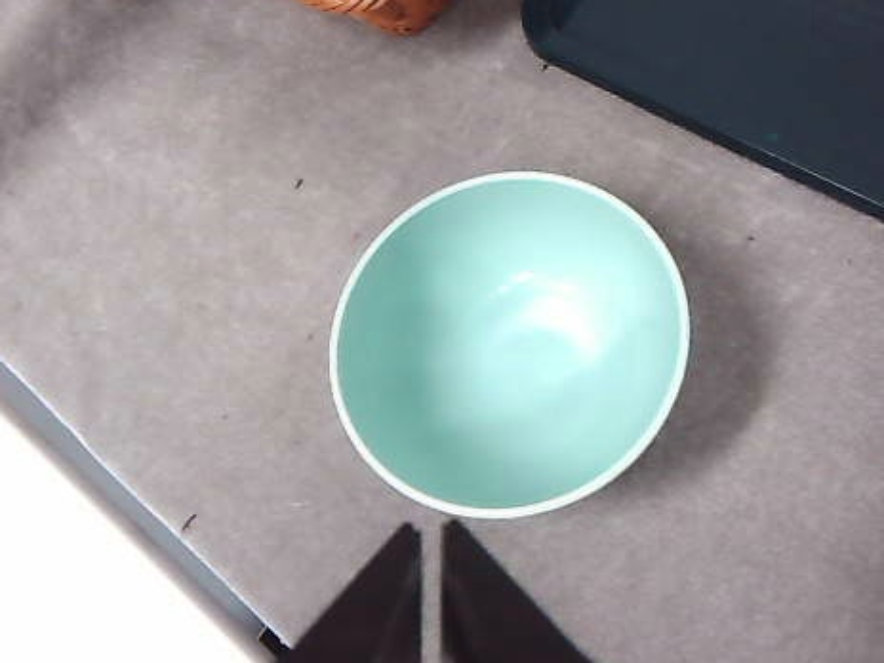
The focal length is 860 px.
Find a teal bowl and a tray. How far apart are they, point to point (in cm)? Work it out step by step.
Teal bowl: at (513, 343), depth ≈ 33.7 cm
Tray: at (812, 40), depth ≈ 33.4 cm
Gap across the image ≈ 16.4 cm
Depth gap = 33.7 - 33.4 = 0.3 cm
Total distance = √(gap across the image² + depth gap²) = √(16.4² + 0.3²) = 16.4 cm
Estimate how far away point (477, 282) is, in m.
0.336
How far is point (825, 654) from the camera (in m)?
0.271
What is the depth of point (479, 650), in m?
0.086
